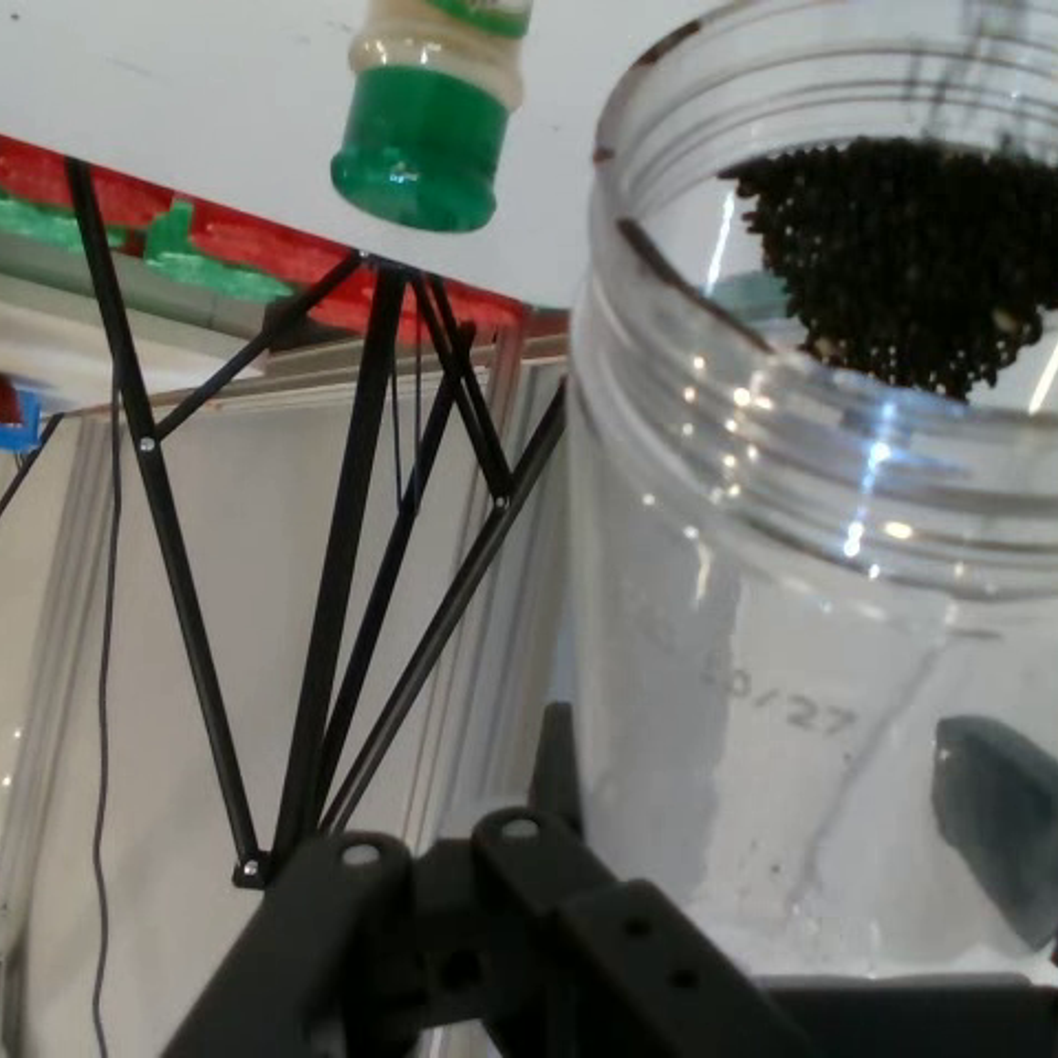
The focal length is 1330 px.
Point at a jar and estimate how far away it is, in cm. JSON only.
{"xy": [437, 67], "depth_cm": 27.5}
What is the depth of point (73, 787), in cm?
270.3
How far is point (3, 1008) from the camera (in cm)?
308.4
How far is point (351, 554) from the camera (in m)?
0.921
